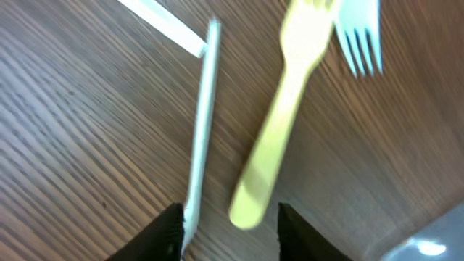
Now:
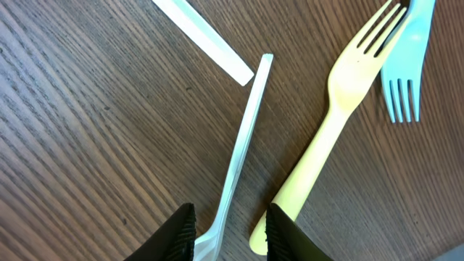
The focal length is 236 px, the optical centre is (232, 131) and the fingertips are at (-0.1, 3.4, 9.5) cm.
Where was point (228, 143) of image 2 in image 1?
[191, 114]
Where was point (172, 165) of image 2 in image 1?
[142, 144]
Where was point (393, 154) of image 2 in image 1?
[367, 112]
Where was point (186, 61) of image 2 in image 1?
[137, 37]
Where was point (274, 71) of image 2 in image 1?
[226, 38]
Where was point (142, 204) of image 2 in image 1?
[118, 186]
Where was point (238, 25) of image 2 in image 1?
out of view
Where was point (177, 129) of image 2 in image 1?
[140, 106]
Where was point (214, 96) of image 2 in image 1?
[170, 69]
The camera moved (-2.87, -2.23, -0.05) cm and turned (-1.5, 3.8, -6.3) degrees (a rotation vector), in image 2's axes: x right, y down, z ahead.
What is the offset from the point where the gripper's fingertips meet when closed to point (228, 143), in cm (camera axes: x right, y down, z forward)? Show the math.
Match in image 1: (191, 114)
Lens distortion: small
Without the rotation = (191, 114) rotated by (1.5, -3.8, 6.3) degrees = (177, 102)
Disparity in x = 177 − 228 = -51 px
Pixels from centre = 177 − 232 = -55 px
Depth = (focal length × move right − pixels from centre × move ahead) / disparity = (236 × (-2.87) − (-55) × (-0.05)) / (-51) = (-677.32 − 2.75) / (-51) = -680.07 / (-51) = 13.3 cm
Right of the camera = (x − centre x) × depth / focal length = (228 − 232) × 13.3 / 236 = -0.2 cm
Down from the camera = (y − centre y) × depth / focal length = (143 − 131) × 13.3 / 236 = 0.7 cm
Offset = (right, down, depth) − fingertips = (-0.2, 0.7, 13.3) − (-0.1, 3.4, 9.5) = (-0.1, -2.7, 3.8) cm
If I closed now, would that point be between the fingertips? no
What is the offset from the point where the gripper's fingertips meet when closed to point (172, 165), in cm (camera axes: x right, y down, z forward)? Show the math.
Match in image 1: (142, 144)
Lens distortion: small
Without the rotation = (142, 144) rotated by (1.5, -3.8, 6.3) degrees = (123, 127)
Disparity in x = 123 − 172 = -49 px
Pixels from centre = 123 − 232 = -109 px
Depth = (focal length × move right − pixels from centre × move ahead) / disparity = (236 × (-2.87) − (-109) × (-0.05)) / (-49) = (-677.32 − 5.45) / (-49) = -682.77 / (-49) = 13.9 cm
Right of the camera = (x − centre x) × depth / focal length = (172 − 232) × 13.9 / 236 = -3.5 cm
Down from the camera = (y − centre y) × depth / focal length = (165 − 131) × 13.9 / 236 = 2.0 cm
Offset = (right, down, depth) − fingertips = (-3.5, 2.0, 13.9) − (-0.1, 3.4, 9.5) = (-3.4, -1.4, 4.4) cm
If I closed now, would that point be between the fingertips? no
